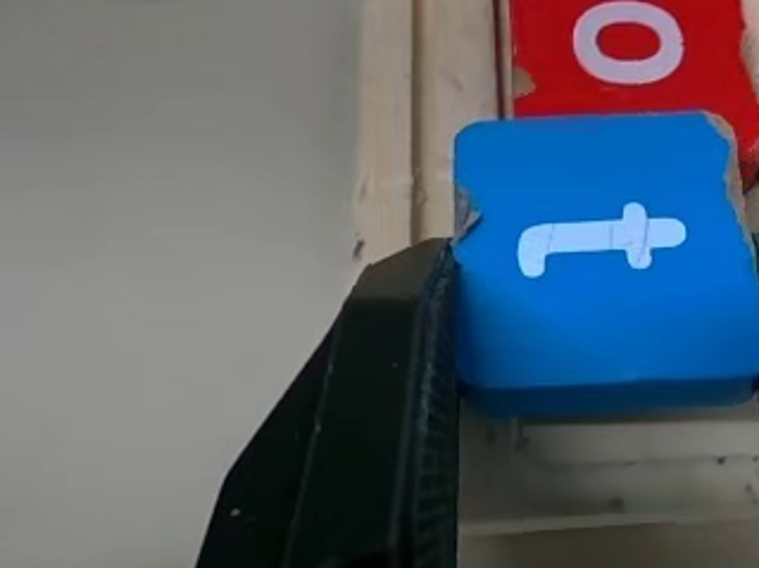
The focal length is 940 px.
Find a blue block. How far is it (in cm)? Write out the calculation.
Position in the image: (610, 291)
Endpoints: (460, 269), (753, 260)
Apparent size = √((753 − 460)² + (269 − 260)²) = 293 px
Physical size ≈ 2.9 cm
Depth = focal length × physical size / apparent size = 940 × 2.9 / 293 = 9.3 cm
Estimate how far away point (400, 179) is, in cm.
12.0
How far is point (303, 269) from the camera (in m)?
0.118
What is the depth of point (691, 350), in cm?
8.7
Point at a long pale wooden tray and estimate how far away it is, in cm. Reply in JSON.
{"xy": [574, 474], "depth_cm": 9.8}
